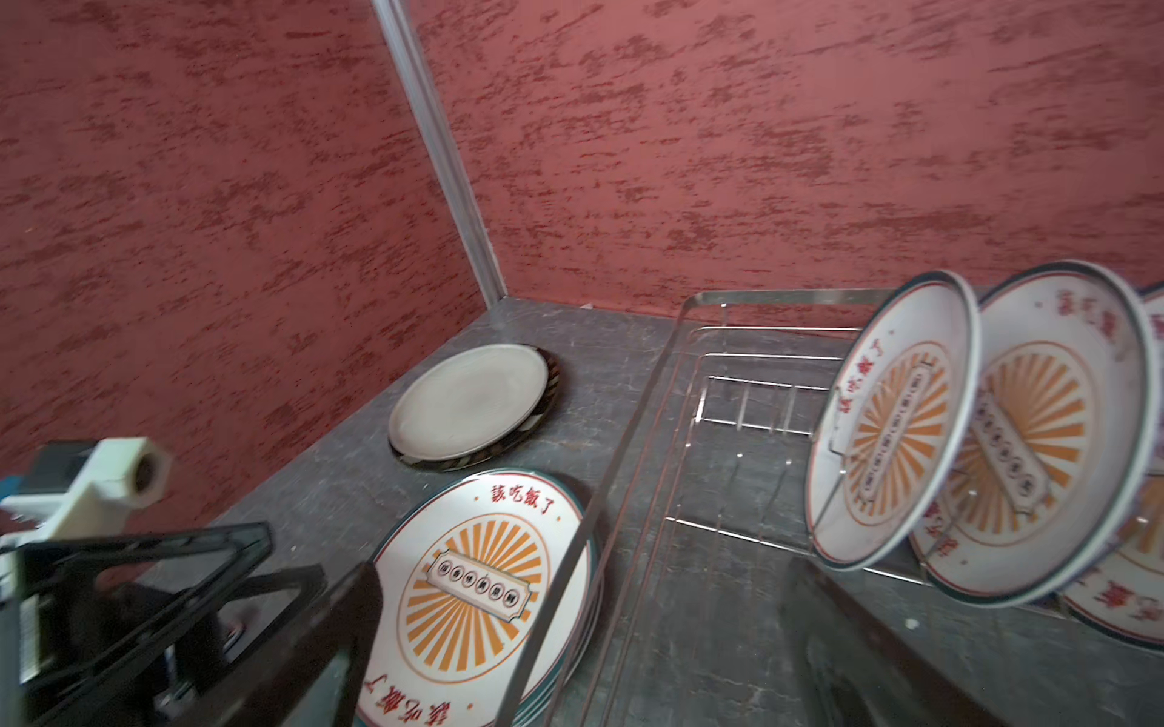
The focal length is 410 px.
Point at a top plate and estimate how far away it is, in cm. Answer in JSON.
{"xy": [479, 392], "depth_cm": 54.6}
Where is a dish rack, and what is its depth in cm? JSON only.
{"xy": [697, 655], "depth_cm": 26.9}
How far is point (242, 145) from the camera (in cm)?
51.5
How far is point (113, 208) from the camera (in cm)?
43.9
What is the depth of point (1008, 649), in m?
0.234
